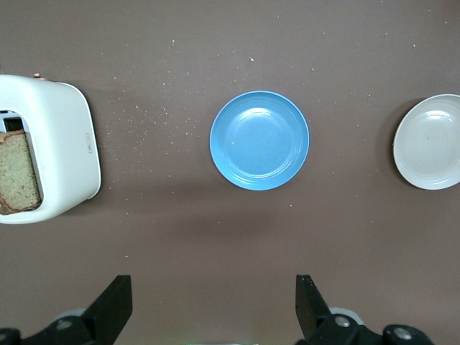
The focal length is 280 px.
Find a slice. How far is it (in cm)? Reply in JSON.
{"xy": [19, 195], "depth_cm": 38.3}
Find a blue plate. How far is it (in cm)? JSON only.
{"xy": [259, 140], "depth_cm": 57.2}
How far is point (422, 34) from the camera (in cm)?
54.9
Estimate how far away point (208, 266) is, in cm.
63.4
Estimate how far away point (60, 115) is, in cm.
44.1
